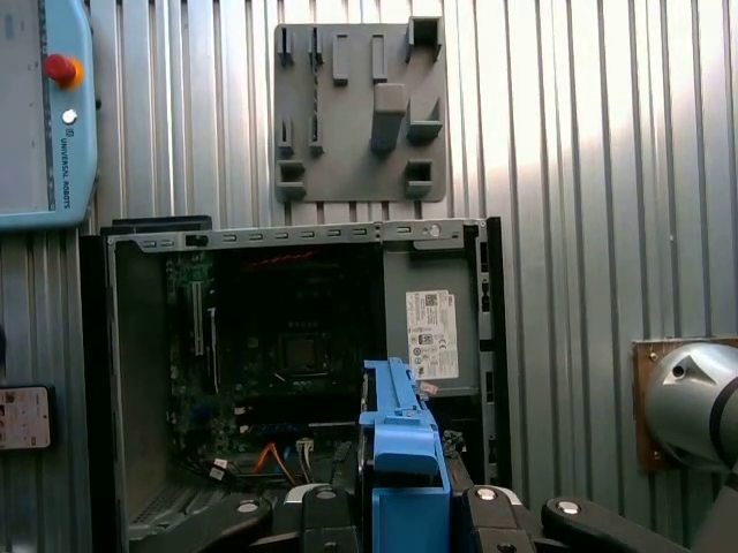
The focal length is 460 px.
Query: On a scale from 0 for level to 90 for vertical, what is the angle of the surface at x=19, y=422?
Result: approx. 2°
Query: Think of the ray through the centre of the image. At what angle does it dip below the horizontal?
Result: approx. 89°
